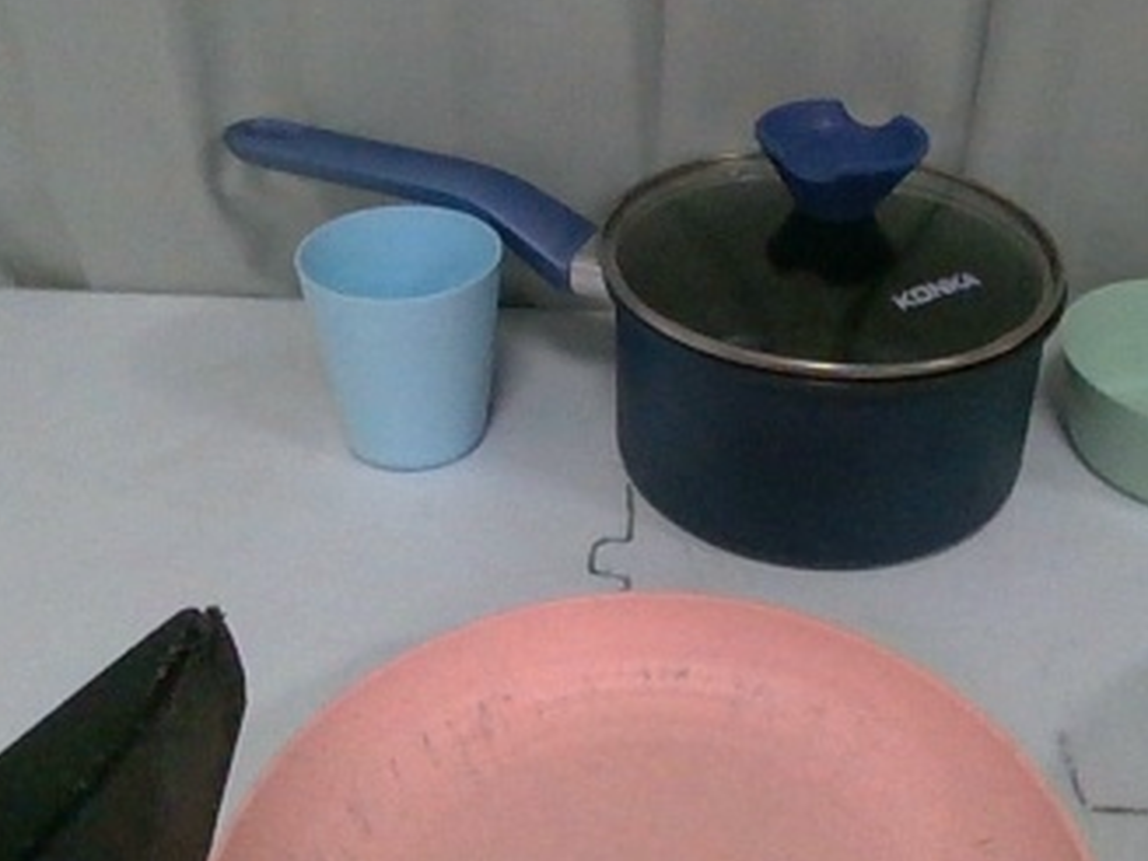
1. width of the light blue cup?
6.5 centimeters
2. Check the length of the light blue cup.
10.3 centimeters
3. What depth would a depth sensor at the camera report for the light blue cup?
52.3 centimeters
